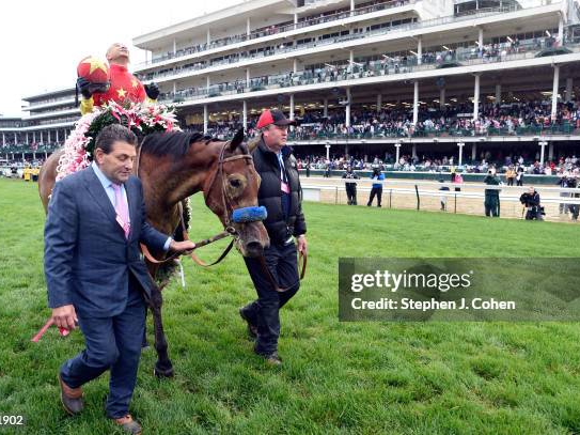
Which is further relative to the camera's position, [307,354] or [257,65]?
[257,65]

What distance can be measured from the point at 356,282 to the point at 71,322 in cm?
287

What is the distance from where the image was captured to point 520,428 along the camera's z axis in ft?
9.31

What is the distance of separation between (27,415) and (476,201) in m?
16.7

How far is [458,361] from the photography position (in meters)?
3.82

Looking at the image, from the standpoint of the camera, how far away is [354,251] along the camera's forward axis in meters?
8.27

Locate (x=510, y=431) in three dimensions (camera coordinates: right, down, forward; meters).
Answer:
(1.30, 1.27, 2.82)

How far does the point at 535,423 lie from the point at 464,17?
3625 cm

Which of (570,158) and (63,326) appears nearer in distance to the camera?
(63,326)

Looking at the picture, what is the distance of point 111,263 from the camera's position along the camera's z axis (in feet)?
8.72

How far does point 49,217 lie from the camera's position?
8.22ft

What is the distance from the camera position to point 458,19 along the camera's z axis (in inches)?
1338

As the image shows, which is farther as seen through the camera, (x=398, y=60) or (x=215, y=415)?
(x=398, y=60)

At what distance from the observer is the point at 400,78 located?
35.4 meters

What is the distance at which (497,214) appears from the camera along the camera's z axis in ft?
47.5

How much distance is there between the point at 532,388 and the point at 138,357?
2716 mm

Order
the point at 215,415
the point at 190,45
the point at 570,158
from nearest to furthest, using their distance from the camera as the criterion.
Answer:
the point at 215,415 → the point at 570,158 → the point at 190,45

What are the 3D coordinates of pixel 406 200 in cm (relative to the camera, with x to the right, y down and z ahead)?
(445, -65, 1812)

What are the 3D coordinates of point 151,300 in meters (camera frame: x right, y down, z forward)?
(-0.92, 0.55, 3.10)

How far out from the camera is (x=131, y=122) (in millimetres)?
3776

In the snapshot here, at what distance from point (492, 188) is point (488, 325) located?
10609 millimetres

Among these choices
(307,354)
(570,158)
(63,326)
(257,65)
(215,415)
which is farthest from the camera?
(257,65)

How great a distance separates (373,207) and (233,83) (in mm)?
35053
